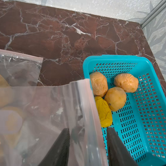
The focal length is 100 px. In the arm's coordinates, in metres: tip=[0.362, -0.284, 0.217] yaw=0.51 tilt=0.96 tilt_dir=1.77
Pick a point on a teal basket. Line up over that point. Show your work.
Teal basket: at (154, 111)
Spot straight below the gripper: (88, 132)
Offset right in the image ≈ 0.295 m
Offset up in the image ≈ 0.044 m
Image right, in the arm's axes = (cos(yaw), sin(yaw)) = (cos(0.51), sin(0.51)) = (0.873, 0.488)
Image up, in the arm's axes = (-sin(yaw), cos(yaw)) = (-0.488, 0.873)
Move = offset right × image right + offset up × image up = 0.295 × (0.873, 0.488) + 0.044 × (-0.488, 0.873) = (0.236, 0.182) m
Target = tip + move = (0.362, -0.284) + (0.236, 0.182) = (0.598, -0.102) m
Distance to move = √(0.236² + 0.182²) = 0.298 m
Lined up before the move (within 0.02 m)? 0.298 ≥ 0.02, so no
